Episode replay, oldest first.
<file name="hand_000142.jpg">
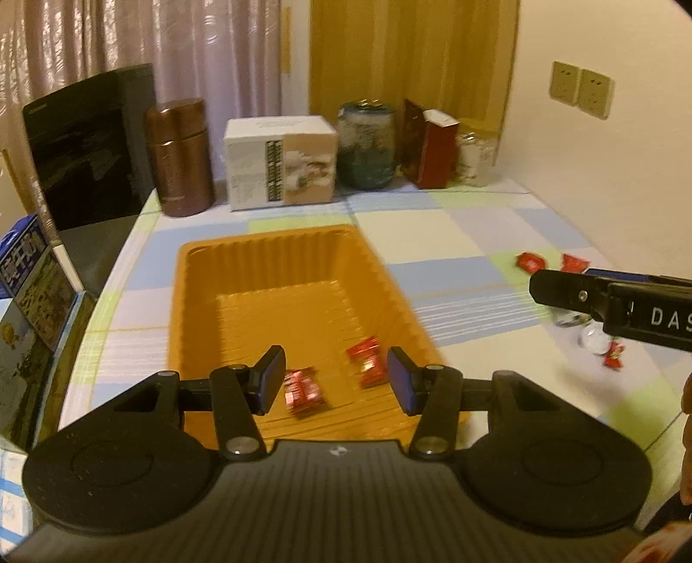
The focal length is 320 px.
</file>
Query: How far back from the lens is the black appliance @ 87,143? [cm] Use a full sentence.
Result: The range from the camera to the black appliance @ 87,143 is 54.3 centimeters.
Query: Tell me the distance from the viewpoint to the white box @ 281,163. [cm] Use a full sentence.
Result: Looking through the camera, the white box @ 281,163 is about 49.7 centimeters away.
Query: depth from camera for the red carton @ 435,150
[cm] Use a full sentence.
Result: The camera sees the red carton @ 435,150 at a depth of 56.8 centimeters.
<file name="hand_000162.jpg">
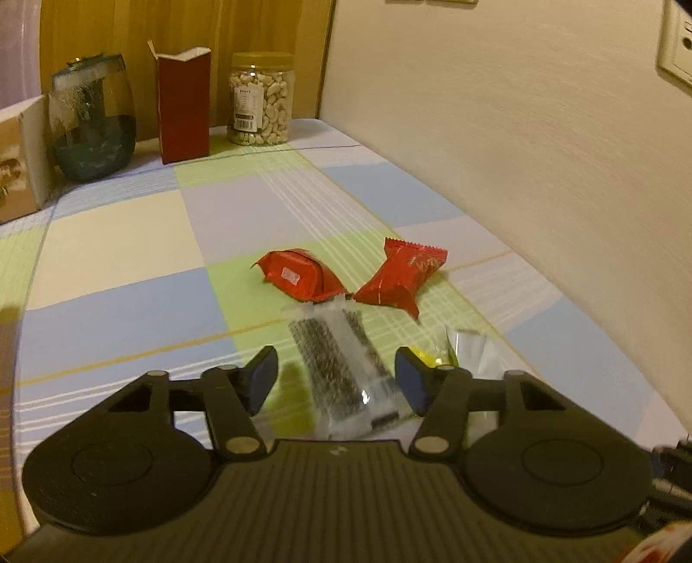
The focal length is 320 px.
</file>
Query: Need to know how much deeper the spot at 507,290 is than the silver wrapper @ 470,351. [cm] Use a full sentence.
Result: In this image, the spot at 507,290 is behind the silver wrapper @ 470,351 by roughly 7.8 centimeters.
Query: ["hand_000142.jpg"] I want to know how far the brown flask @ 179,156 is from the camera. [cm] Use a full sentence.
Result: In camera coordinates, the brown flask @ 179,156 has a depth of 45.7 centimeters.
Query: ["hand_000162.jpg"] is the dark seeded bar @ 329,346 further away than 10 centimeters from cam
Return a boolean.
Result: True
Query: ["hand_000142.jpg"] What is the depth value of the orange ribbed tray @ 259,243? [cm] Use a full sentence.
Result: The orange ribbed tray @ 259,243 sits 35.7 centimeters from the camera.
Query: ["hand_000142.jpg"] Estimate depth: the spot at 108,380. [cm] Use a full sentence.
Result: Judging by eye, the spot at 108,380 is 26.1 centimeters from the camera.
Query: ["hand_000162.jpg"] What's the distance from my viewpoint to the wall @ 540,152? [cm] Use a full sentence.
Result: The distance from the camera to the wall @ 540,152 is 25.8 centimeters.
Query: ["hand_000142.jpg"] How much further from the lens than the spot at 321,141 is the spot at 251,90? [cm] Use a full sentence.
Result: The camera's distance to the spot at 251,90 is greater than its distance to the spot at 321,141 by 74.2 centimeters.
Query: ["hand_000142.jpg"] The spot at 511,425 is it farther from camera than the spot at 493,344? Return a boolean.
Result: False
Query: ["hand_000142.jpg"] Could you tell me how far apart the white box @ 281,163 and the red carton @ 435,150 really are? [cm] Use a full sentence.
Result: The direct distance between the white box @ 281,163 and the red carton @ 435,150 works out to 29.1 centimeters.
